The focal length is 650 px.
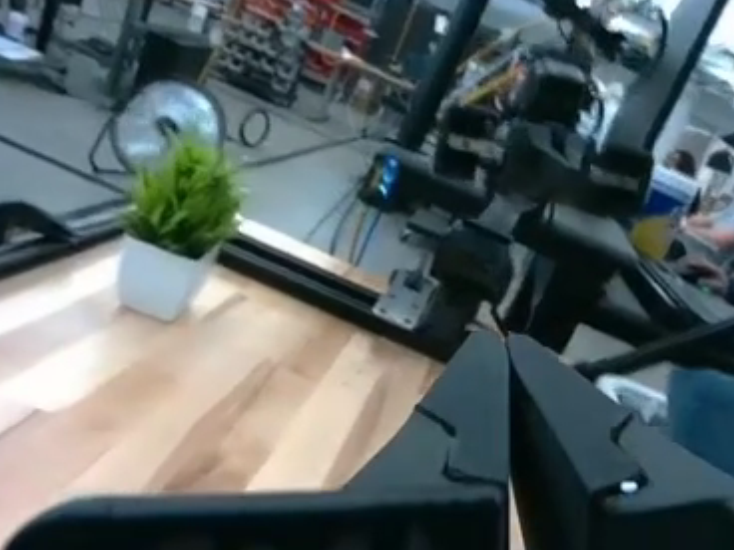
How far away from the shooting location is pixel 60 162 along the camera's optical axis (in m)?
3.262

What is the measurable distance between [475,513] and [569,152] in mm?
527

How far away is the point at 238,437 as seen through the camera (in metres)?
0.496

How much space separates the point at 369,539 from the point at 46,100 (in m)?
4.577

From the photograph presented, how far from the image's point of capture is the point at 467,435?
0.069 m

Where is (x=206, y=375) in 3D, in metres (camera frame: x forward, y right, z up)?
(0.556, -0.129, -0.082)

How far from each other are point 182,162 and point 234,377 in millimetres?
193

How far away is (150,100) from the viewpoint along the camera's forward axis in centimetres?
320.0

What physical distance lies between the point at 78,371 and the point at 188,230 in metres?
0.143

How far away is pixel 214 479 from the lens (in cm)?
44.8

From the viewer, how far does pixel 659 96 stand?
893 mm

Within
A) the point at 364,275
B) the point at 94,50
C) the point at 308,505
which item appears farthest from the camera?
the point at 94,50

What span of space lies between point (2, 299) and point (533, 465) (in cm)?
56.4

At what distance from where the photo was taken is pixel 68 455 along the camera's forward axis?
0.428 meters

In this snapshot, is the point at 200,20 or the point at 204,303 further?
the point at 200,20

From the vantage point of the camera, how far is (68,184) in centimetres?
307.7

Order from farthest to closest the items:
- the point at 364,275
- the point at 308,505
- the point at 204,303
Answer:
1. the point at 364,275
2. the point at 204,303
3. the point at 308,505

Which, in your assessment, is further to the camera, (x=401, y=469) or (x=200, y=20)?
(x=200, y=20)

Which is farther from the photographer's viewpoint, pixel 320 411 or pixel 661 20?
pixel 661 20

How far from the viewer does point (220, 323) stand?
2.101ft

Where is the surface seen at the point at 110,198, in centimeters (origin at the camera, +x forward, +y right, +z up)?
(310.2, -115.2, 35.4)

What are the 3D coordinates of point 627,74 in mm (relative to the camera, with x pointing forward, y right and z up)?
(1193, 509, 392)

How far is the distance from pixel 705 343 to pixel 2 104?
3984mm
